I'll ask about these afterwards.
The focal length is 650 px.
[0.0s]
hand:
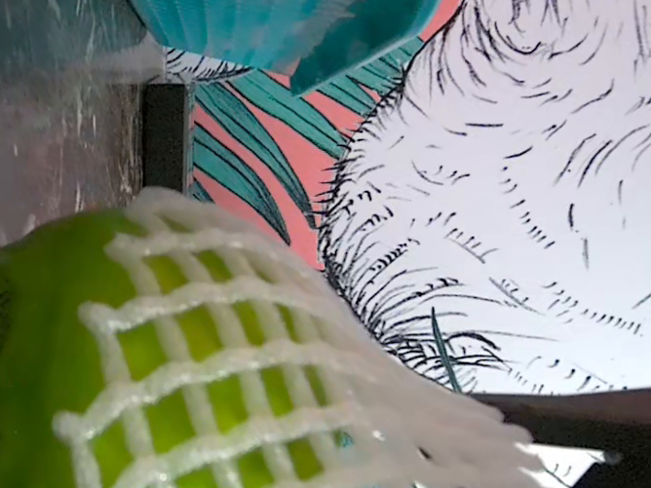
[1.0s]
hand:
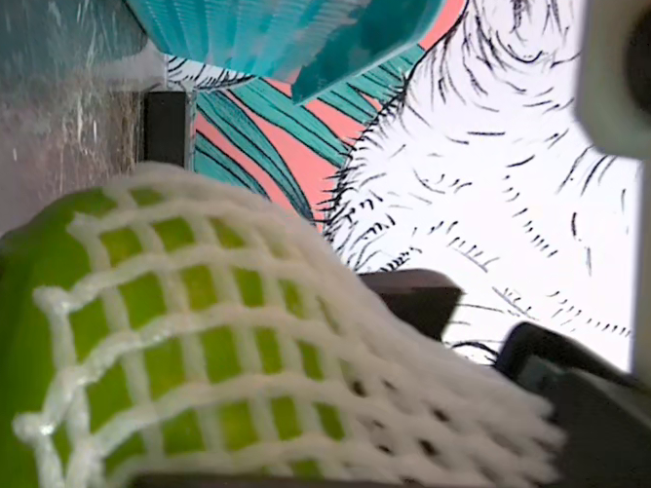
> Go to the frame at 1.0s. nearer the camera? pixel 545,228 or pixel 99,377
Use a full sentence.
Pixel 545,228 and pixel 99,377 differ in depth, and the closer of them is pixel 99,377.
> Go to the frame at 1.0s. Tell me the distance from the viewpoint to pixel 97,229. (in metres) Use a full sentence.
Measured from the camera, pixel 97,229 is 0.103 m away.
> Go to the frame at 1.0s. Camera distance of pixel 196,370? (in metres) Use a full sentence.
Along the camera's viewing axis, pixel 196,370 is 0.098 m out.
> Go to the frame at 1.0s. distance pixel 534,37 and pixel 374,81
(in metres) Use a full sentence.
The direct distance between pixel 534,37 and pixel 374,81 works out to 0.146 m.
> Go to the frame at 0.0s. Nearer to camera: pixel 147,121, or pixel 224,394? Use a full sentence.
Between pixel 147,121 and pixel 224,394, the one that comes first in depth is pixel 224,394.
